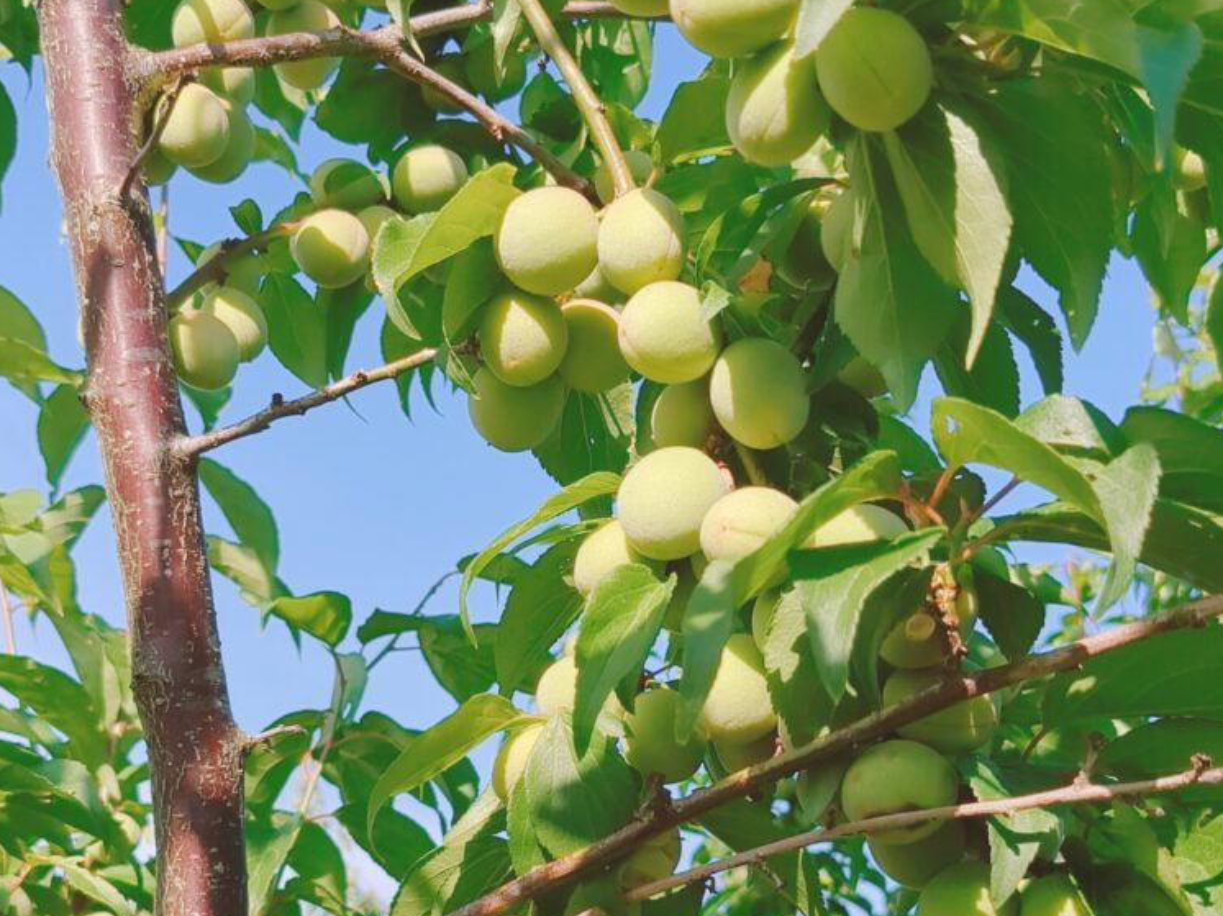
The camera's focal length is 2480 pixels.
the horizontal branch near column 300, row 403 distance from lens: 85 cm
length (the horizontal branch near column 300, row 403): 9 cm
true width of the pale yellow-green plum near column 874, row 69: 3 cm
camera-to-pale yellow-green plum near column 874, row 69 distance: 61 cm
